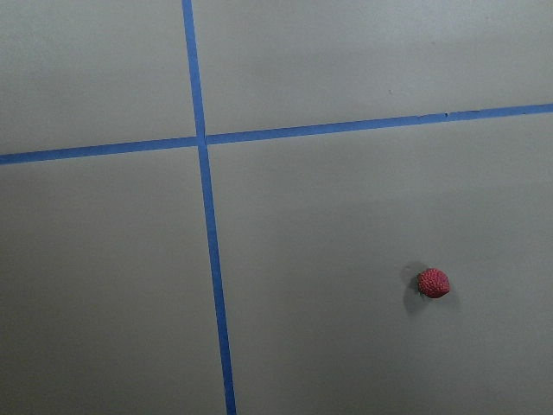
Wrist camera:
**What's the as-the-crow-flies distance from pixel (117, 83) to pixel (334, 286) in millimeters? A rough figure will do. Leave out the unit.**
312

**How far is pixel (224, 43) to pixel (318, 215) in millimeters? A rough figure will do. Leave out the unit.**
207

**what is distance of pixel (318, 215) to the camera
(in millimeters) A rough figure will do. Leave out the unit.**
429

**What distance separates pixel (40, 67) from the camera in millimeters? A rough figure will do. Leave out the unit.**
411

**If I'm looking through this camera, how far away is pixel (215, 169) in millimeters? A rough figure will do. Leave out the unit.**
422

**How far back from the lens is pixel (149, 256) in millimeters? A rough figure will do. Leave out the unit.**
419

